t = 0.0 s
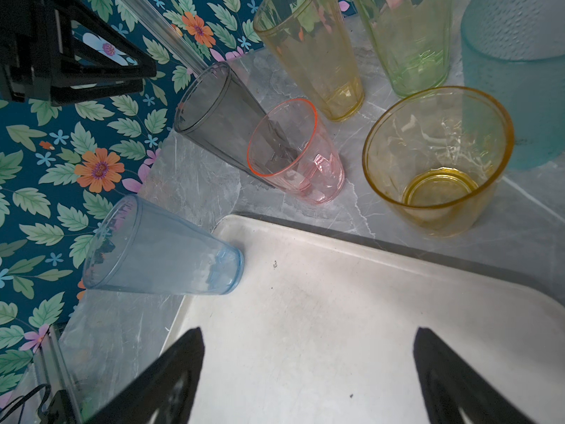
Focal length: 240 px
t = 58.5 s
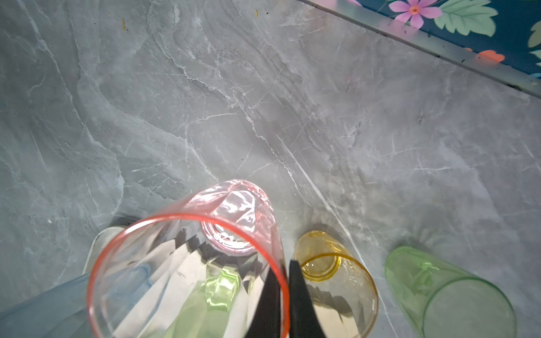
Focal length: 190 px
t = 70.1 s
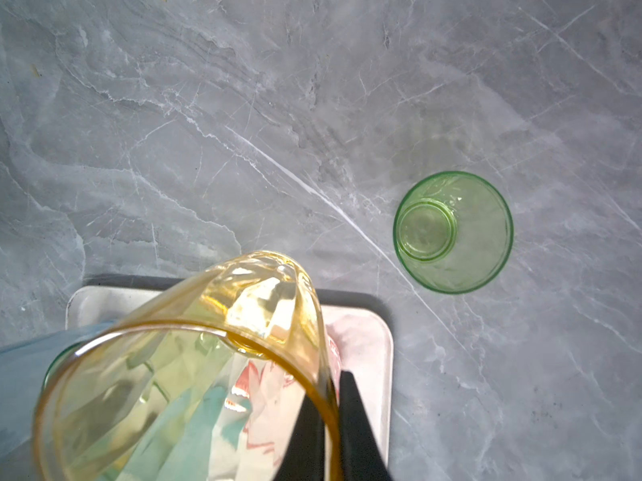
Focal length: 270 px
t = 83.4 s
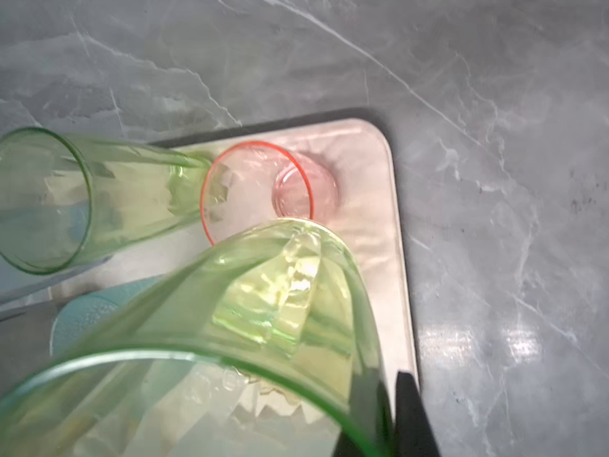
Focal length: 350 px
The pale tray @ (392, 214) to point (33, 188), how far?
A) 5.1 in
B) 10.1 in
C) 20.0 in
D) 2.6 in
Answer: B)
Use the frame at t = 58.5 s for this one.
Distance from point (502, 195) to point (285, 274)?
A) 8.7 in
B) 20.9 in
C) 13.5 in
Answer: C)
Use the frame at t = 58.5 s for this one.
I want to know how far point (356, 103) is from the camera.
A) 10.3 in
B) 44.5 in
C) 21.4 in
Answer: A)
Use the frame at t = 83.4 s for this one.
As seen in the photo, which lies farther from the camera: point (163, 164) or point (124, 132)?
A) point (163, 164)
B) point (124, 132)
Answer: B)
